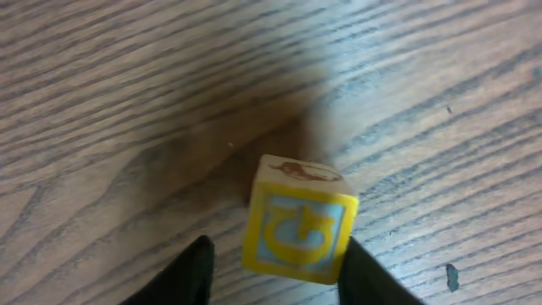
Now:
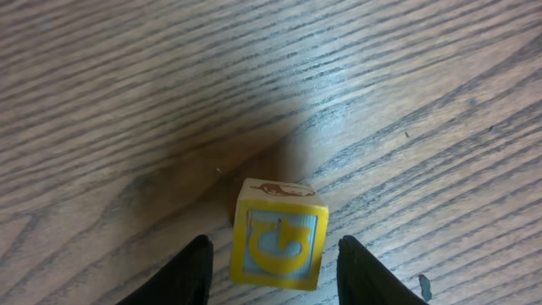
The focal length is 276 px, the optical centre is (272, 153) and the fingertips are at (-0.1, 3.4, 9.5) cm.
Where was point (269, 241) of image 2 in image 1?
[288, 229]
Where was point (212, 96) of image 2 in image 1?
[225, 60]
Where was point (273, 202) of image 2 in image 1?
[295, 187]
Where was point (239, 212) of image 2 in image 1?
[255, 195]
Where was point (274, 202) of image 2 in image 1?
[297, 187]
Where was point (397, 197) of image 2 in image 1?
[431, 181]
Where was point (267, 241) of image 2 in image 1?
[285, 229]
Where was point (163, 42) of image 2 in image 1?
out of view
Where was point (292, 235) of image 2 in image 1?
[314, 224]
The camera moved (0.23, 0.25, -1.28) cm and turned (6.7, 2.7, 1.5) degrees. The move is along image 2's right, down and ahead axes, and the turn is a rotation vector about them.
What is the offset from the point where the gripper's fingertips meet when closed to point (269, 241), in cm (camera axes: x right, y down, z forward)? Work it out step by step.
In image 1: (288, 229)
Lens distortion: small
Corrected for the turn = (288, 229) rotated by (-6.7, -2.7, -1.5) degrees = (278, 265)
Disparity in y = 265 - 241 = 24 px
Pixels from centre = 265 - 153 = 112 px
Depth = (focal length × move down - pixels from centre × move ahead) / disparity = (276 × 0.25 - 112 × (-1.28)) / 24 = (69 - (-143.36)) / 24 = 212.36 / 24 = 8.8 cm
Right of the camera = (x - centre x) × depth / focal length = (269 - 272) × 8.8 / 276 = -0.1 cm
Down from the camera = (y - centre y) × depth / focal length = (241 - 153) × 8.8 / 276 = 2.8 cm
From the fingertips = (right, down, depth) - fingertips = (-0.1, 2.8, 8.8) - (-0.1, 3.4, 9.5) = (0.0, -0.6, -0.7) cm
Between the fingers? yes
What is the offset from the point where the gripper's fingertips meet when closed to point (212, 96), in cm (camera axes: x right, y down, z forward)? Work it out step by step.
In image 1: (225, 60)
Lens distortion: small
Corrected for the turn = (225, 60) rotated by (-6.7, -2.7, -1.5) degrees = (211, 95)
Disparity in x = 211 - 212 = -1 px, too small to triangulate
Depth ≈ 11.3 cm
Right of the camera = (x - centre x) × depth / focal length = (212 - 272) × 11.3 / 276 = -2.5 cm
Down from the camera = (y - centre y) × depth / focal length = (96 - 153) × 11.3 / 276 = -2.3 cm
From the fingertips = (right, down, depth) - fingertips = (-2.5, -2.3, 11.3) - (-0.1, 3.4, 9.5) = (-2.4, -5.7, 1.8) cm
Between the fingers? no
